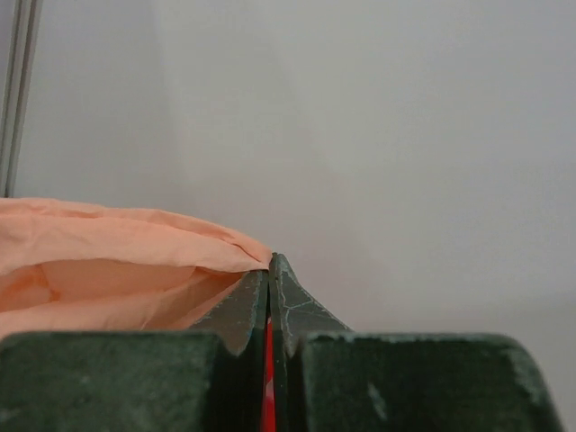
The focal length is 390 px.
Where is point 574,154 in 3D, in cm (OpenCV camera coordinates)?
(30.0, -6.5, 41.6)

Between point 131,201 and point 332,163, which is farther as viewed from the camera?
point 131,201

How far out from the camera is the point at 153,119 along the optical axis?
2.147 ft

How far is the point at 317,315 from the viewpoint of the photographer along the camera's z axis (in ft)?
0.287

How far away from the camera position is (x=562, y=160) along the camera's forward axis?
16.60 inches

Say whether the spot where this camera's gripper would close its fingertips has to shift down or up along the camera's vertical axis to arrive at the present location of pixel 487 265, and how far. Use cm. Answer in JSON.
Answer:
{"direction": "down", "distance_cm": 4.2}

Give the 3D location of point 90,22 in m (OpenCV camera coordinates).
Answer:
(-0.347, -0.341, 0.668)

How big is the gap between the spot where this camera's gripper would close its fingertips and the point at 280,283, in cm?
4.1

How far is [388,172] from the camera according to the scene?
0.505m

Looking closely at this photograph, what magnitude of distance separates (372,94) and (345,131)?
0.189 ft

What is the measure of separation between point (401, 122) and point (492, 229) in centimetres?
16.6

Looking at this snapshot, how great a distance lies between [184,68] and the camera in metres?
0.606

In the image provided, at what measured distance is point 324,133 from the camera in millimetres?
532

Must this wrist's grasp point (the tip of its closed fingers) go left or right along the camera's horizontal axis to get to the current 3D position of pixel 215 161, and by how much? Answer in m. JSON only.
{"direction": "left", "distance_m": 0.109}

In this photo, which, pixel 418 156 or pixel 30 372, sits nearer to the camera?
pixel 30 372

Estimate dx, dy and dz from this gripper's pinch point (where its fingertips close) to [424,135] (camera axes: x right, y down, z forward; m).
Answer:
(0.172, -0.115, 0.327)

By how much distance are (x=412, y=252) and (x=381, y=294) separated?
0.077 m

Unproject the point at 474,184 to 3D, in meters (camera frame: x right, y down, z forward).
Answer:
(0.219, -0.038, 0.463)

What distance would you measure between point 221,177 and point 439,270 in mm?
348

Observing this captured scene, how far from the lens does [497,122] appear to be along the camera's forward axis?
1.446ft

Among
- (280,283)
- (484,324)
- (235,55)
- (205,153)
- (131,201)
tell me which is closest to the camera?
(280,283)

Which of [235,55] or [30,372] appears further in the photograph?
[235,55]

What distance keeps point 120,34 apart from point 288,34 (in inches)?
12.44

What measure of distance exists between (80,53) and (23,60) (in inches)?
6.16

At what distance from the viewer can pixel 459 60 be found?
445mm

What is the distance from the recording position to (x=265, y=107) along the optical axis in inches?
22.12

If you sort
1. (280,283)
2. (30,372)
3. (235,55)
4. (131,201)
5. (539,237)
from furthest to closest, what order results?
1. (131,201)
2. (235,55)
3. (539,237)
4. (280,283)
5. (30,372)
